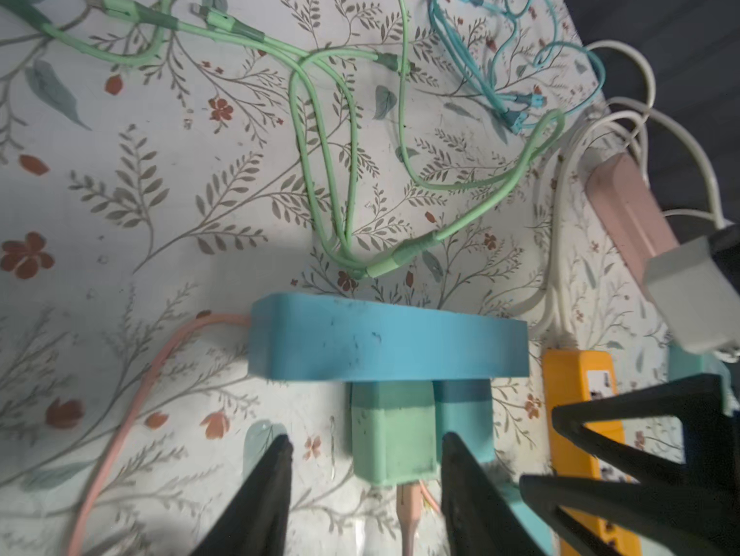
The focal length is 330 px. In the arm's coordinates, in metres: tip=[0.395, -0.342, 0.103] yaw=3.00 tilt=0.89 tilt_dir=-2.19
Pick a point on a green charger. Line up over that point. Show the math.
Green charger: pixel (390, 428)
Spot straight below the gripper: (284, 416)
Offset right in the picture ≈ 0.043 m
Offset up in the picture ≈ -0.005 m
Picture right, in the arm's axes = (cos(yaw), sin(yaw)) = (cos(3.00), sin(3.00)) = (-0.990, 0.141)
Picture up, in the arm's axes = (-sin(yaw), cos(yaw)) = (-0.141, -0.990)
Move = offset right × picture right + offset up × picture up = 0.043 × (-0.990, 0.141) + (-0.005) × (-0.141, -0.990) = (-0.042, 0.011) m
Goal = tip + move = (0.395, -0.342) + (-0.042, 0.011) = (0.353, -0.331) m
Distance to move = √((-0.042)² + 0.011²) = 0.043 m
Already lined up (within 0.02 m)? 0.043 ≥ 0.02, so no
